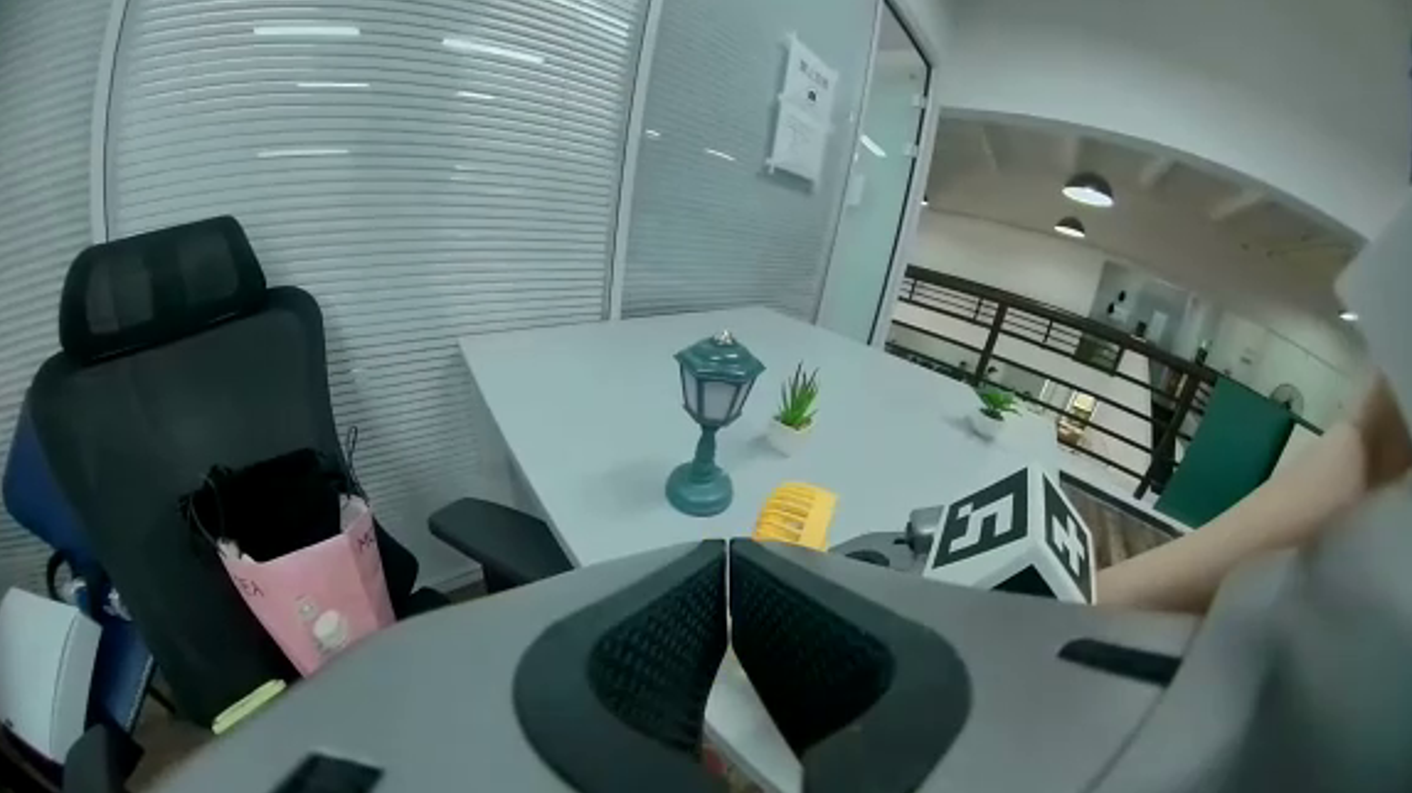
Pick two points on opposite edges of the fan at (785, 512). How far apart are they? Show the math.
Actual span ≈ 3.9 cm
Edge pixels: (761, 508), (832, 520)
Span in the image = √((832 − 761)² + (520 − 508)²) = 72 px
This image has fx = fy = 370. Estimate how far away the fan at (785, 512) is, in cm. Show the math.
Depth = focal length × actual span / span in the image = 370 × 3.9 / 72 = 20.0 cm
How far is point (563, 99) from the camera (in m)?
0.67
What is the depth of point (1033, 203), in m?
2.80
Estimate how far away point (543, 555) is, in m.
0.37
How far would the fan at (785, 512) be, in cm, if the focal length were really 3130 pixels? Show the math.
Depth = focal length × actual span / span in the image = 3130 × 3.9 / 72 = 169.5 cm
